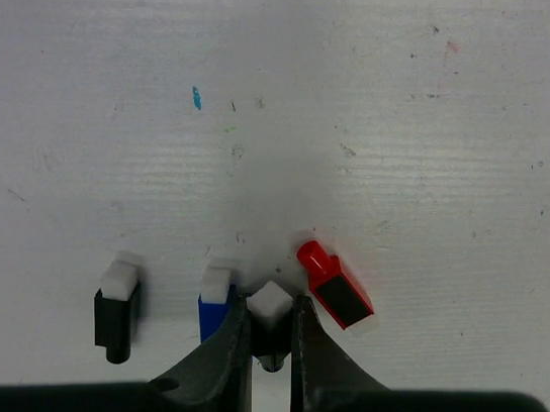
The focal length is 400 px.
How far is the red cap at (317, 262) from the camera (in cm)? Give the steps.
Actual span ≈ 1.3 cm
Edge pixels: (303, 244), (326, 274)
Span in the image = √((326 - 303)² + (274 - 244)²) = 38 px
Depth = focal length × actual span / span in the image = 400 × 1.3 / 38 = 13.7 cm
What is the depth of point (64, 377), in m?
0.165
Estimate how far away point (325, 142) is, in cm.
12.1
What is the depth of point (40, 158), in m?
0.120
